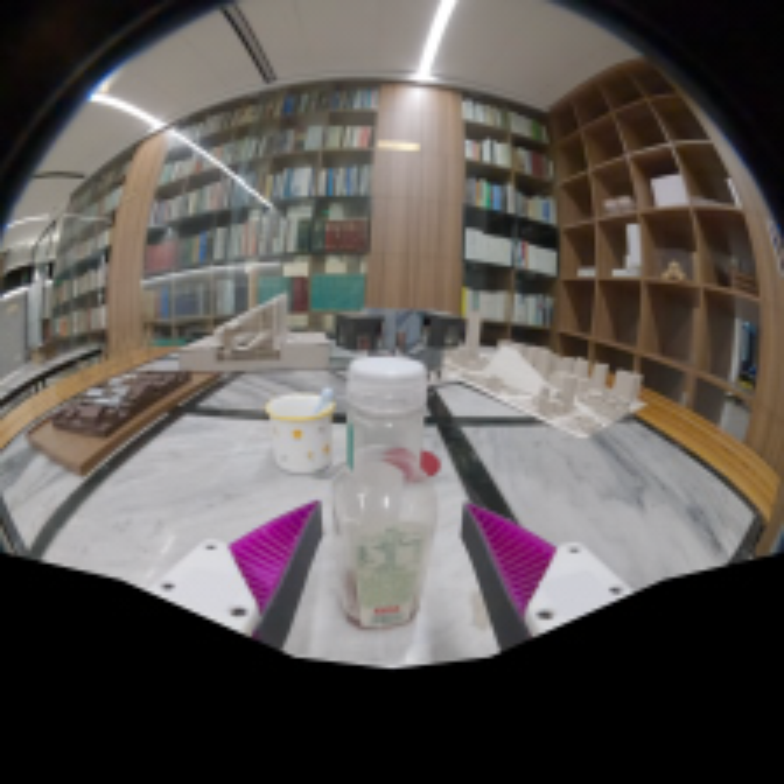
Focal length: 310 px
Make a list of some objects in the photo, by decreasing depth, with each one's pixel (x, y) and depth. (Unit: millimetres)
1. book: [344, 292], 2307 mm
2. book: [299, 285], 2283 mm
3. wooden bookshelf: [509, 166], 1998 mm
4. wooden bookshelf: [306, 152], 1913 mm
5. white architectural model: [253, 341], 952 mm
6. white architectural model: [572, 397], 677 mm
7. red round object: [428, 460], 464 mm
8. white paper cup: [302, 442], 388 mm
9. clear plastic bottle: [386, 505], 158 mm
10. clear plastic bottle: [386, 397], 150 mm

